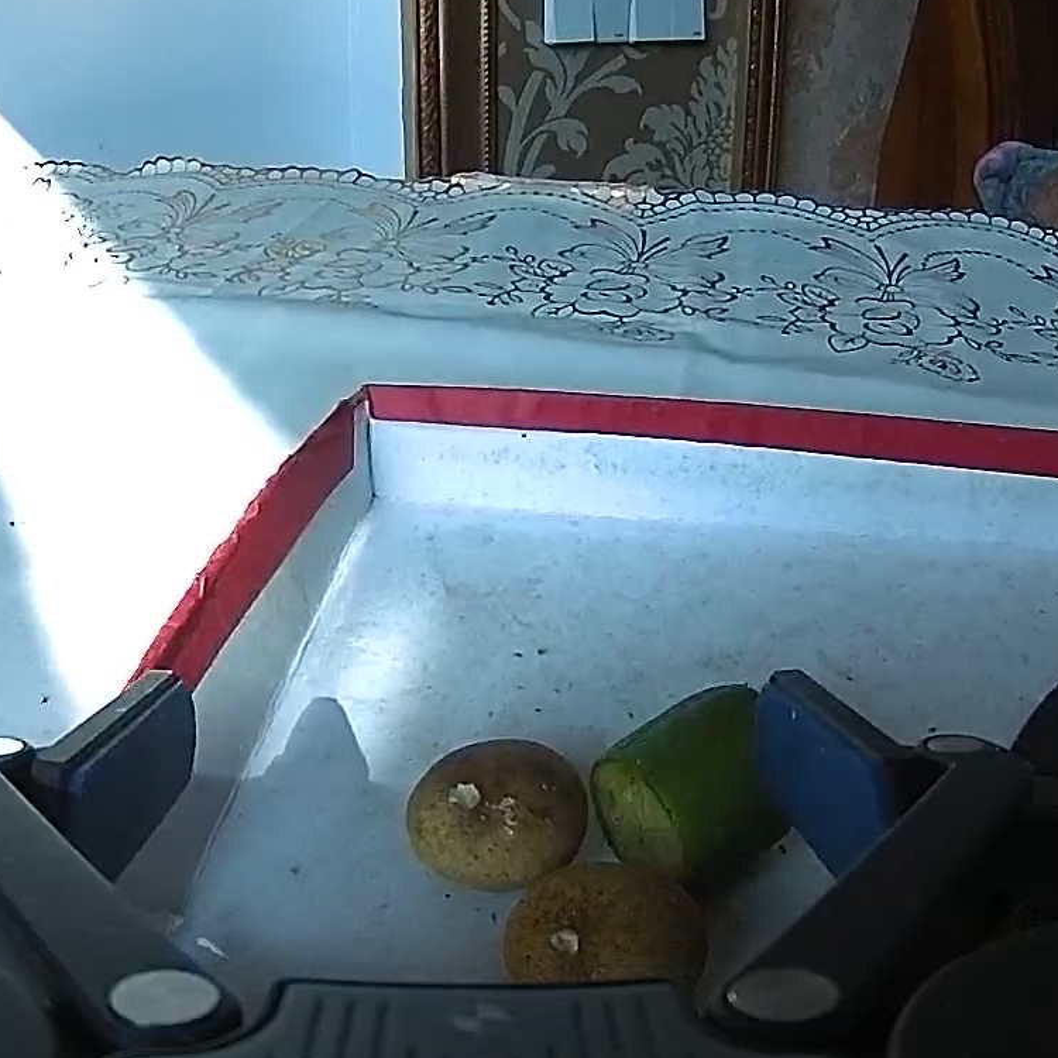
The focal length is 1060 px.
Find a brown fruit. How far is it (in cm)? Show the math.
Pixel: (500, 816)
Opposite edges: (406, 815), (587, 815)
Span in pixels = 587 − 406 = 181 px
Real span ≈ 3.1 cm
Distance from the camera = focal length × real span / span in pixels = 1060 × 3.1 / 181 = 18.2 cm
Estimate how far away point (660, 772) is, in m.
0.166
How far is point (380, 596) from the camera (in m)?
0.255
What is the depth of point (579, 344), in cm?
38.6
